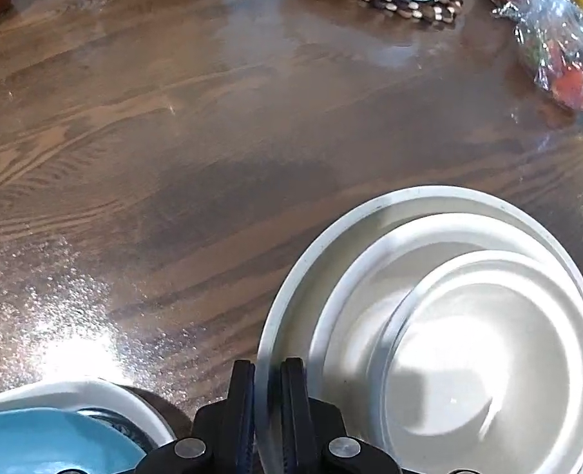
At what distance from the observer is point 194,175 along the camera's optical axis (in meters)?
0.201

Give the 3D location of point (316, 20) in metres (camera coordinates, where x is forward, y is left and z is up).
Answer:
(0.288, -0.022, 0.175)

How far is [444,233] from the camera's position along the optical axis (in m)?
0.126

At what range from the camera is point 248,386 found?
0.102 meters

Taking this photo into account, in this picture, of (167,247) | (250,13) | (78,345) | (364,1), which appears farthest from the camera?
(364,1)

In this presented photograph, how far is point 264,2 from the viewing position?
0.952ft

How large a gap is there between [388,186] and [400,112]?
66mm

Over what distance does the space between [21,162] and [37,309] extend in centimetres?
9.1

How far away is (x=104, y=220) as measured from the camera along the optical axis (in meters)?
0.181

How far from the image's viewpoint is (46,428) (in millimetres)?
111

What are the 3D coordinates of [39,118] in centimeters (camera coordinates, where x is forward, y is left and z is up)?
(20.2, 15.4, 7.6)

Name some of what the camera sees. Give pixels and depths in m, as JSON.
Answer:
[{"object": "beaded trivet", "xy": [399, 3], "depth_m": 0.311}]

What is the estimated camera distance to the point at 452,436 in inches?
4.96

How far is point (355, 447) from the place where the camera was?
0.248 ft

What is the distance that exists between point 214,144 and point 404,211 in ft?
0.400

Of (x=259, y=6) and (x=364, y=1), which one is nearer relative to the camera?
(x=259, y=6)

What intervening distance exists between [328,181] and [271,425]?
0.460ft

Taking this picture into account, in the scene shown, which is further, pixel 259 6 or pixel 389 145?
pixel 259 6
